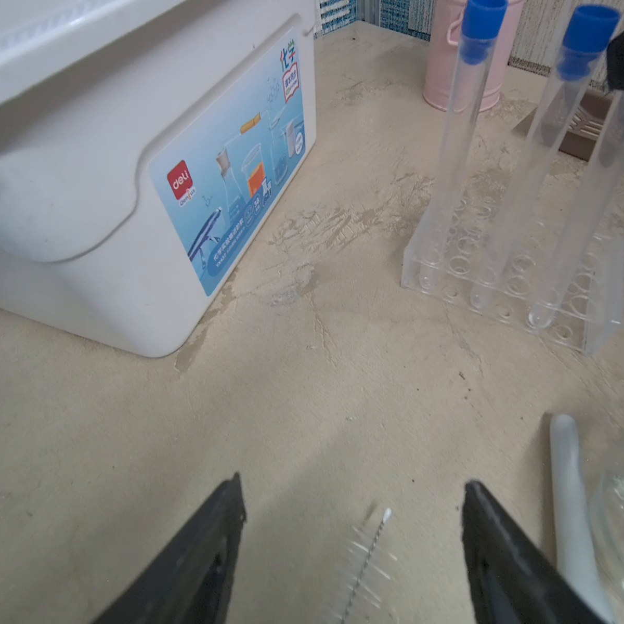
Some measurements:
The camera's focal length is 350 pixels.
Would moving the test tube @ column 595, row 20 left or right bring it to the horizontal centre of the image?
Left
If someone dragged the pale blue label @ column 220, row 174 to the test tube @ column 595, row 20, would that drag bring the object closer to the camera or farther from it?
Closer
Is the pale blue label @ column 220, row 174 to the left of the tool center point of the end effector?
Yes
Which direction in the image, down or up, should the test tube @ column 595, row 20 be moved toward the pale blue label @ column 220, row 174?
Down
